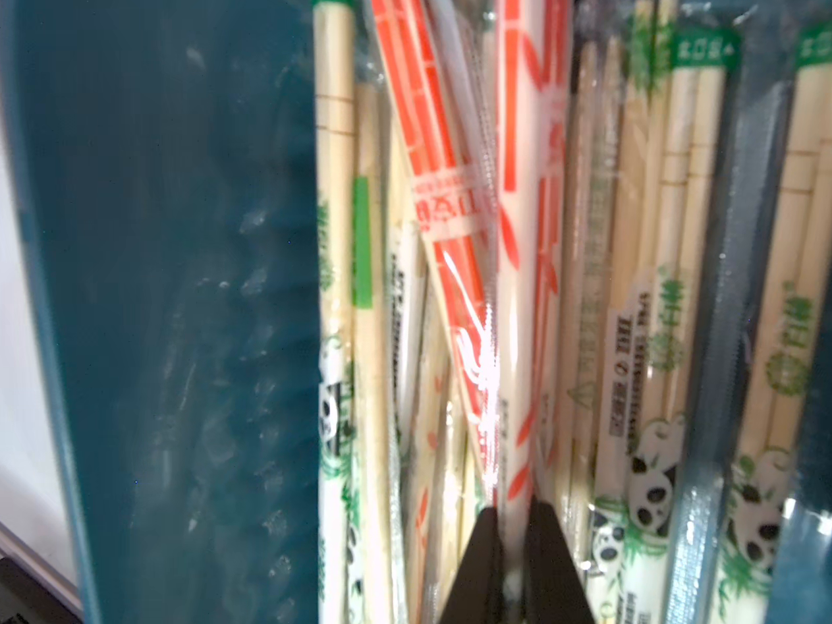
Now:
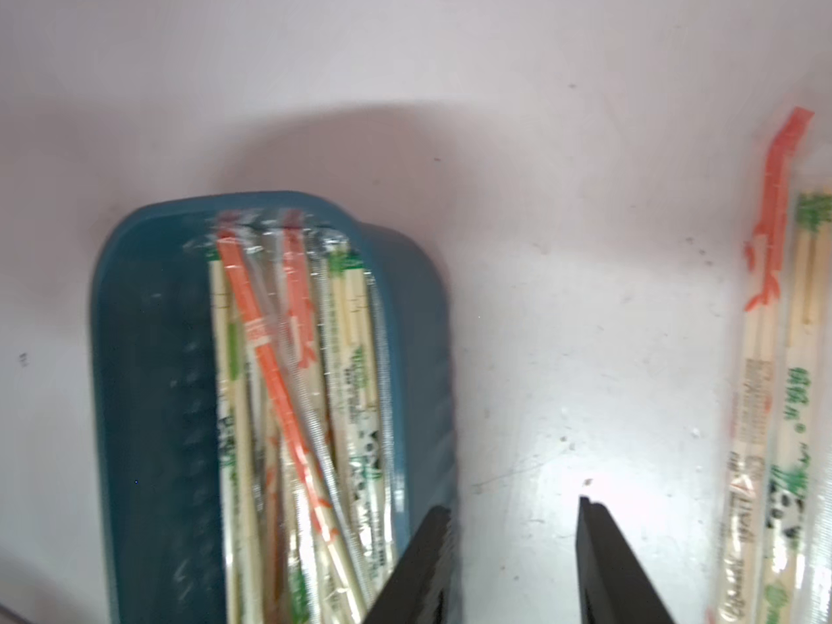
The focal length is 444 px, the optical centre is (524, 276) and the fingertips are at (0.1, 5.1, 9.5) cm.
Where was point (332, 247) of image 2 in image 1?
[640, 2]
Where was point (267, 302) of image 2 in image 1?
[472, 127]
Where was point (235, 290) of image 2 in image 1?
[396, 85]
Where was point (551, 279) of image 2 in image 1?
out of view
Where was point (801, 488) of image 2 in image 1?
out of view
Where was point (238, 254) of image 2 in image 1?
out of view
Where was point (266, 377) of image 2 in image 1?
[443, 311]
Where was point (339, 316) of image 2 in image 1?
[630, 193]
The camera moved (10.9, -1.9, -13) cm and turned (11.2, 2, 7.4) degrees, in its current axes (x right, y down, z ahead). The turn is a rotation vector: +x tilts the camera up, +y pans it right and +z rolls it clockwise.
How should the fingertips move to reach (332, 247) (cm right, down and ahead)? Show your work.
Same point in image 1: (640, 2)
Lens distortion: small
Corrected for the turn = (640, 2) rotated by (-11.2, -2, -7.4) degrees = (586, 101)
Disparity in x = 586 - 332 = 254 px
Pixels from centre = 586 - 524 = 62 px
Depth = (focal length * move right - pixels from centre * move ahead) / disparity = (444 * 10.9 - 62 * (-13)) / 254 = (4839.6 - (-806)) / 254 = 5645.6 / 254 = 22.2 cm
Right of the camera = (x - centre x) * depth / focal length = (332 - 524) * 22.2 / 444 = -9.6 cm
Down from the camera = (y - centre y) * depth / focal length = (247 - 276) * 22.2 / 444 = -1.4 cm
From the fingertips = (right, down, depth) - fingertips = (-9.6, -1.4, 22.2) - (0.1, 5.1, 9.5) = (-9.7, -6.5, 12.7) cm
Would the fingertips close on that exact spot? no
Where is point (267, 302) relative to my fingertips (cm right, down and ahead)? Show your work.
Same point in image 1: (472, 127)
Lens distortion: small
Corrected for the turn = (472, 127) rotated by (-11.2, -2, -7.4) degrees = (446, 226)
Disparity in x = 446 - 267 = 179 px
Pixels from centre = 446 - 524 = -78 px
Depth = (focal length * move right - pixels from centre * move ahead) / disparity = (444 * 10.9 - (-78) * (-13)) / 179 = (4839.6 - 1014) / 179 = 3825.6 / 179 = 21.4 cm
Right of the camera: about -12.4 cm
Down from the camera: about 1.1 cm
From the fingertips = (right, down, depth) - fingertips = (-12.4, 1.1, 21.4) - (0.1, 5.1, 9.5) = (-12.5, -4.0, 11.9) cm
Would the fingertips close on that exact spot? no
